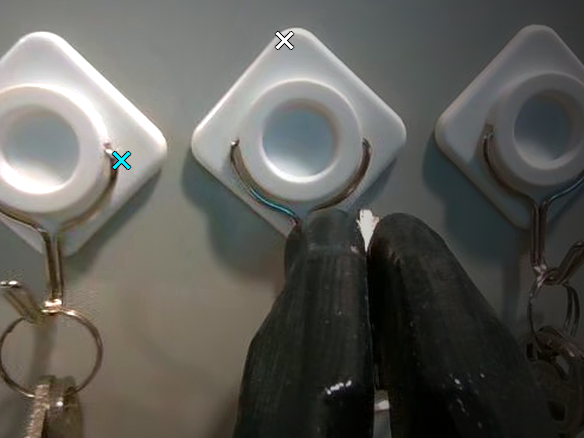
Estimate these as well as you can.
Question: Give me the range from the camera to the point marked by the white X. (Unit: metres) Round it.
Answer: 0.11

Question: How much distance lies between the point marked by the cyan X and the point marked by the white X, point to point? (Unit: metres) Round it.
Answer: 0.05

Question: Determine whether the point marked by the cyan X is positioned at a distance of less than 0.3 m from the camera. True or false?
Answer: true

